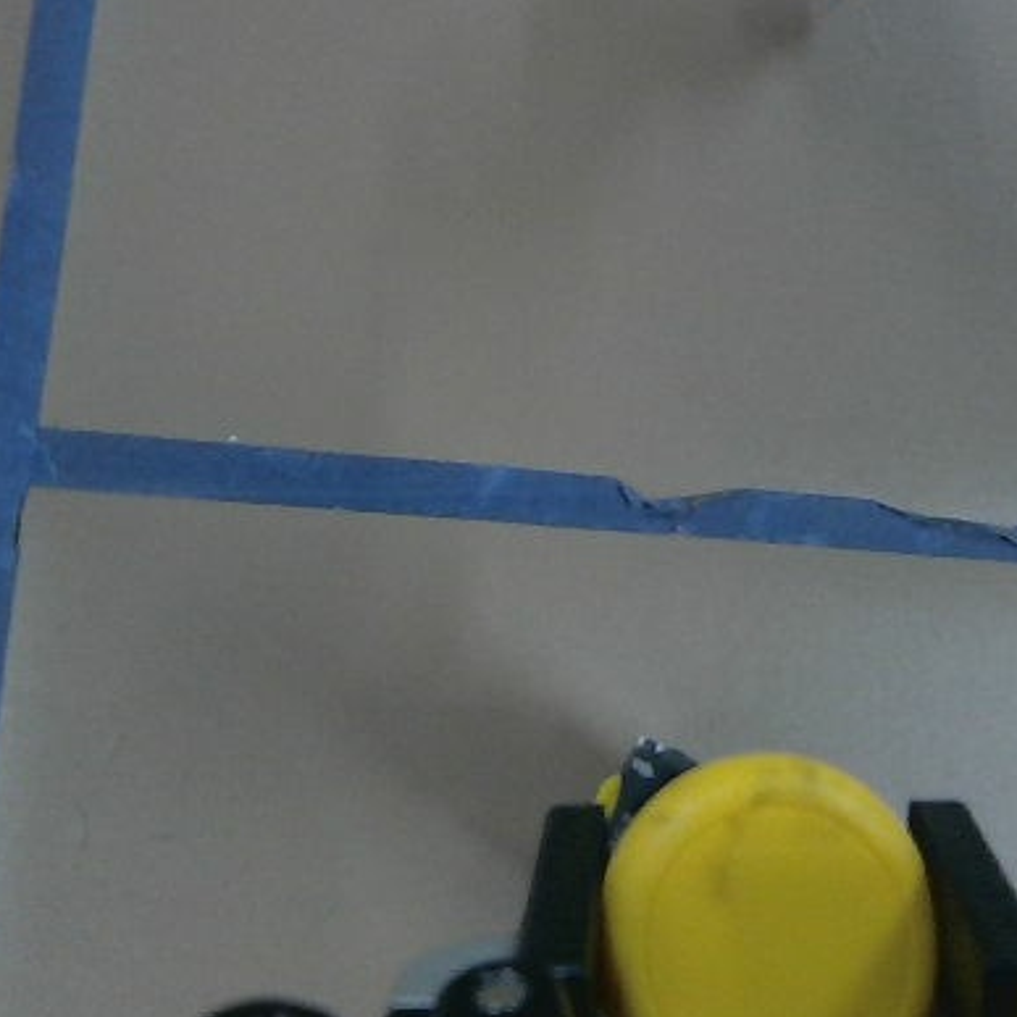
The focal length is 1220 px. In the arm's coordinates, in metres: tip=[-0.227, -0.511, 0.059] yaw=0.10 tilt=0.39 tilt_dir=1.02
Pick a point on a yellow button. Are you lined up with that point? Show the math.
Yellow button: pixel (763, 923)
Going straight down, the gripper lands at: (754, 878)
Offset right in the picture ≈ -0.006 m
Offset up in the picture ≈ -0.001 m
Picture right, in the arm's axes = (cos(yaw), sin(yaw)) = (cos(0.10), sin(0.10)) = (0.995, 0.100)
Picture up, in the arm's axes = (-sin(yaw), cos(yaw)) = (-0.100, 0.995)
Move = offset right × picture right + offset up × picture up = -0.006 × (0.995, 0.100) + (-0.001) × (-0.100, 0.995) = (-0.006, -0.002) m
New position = tip + move = (-0.227, -0.511) + (-0.006, -0.002) = (-0.233, -0.513) m
Length of the move = √((-0.006)² + (-0.002)²) = 0.006 m
Lined up (within 0.02 m)? 0.006 < 0.02, so yes
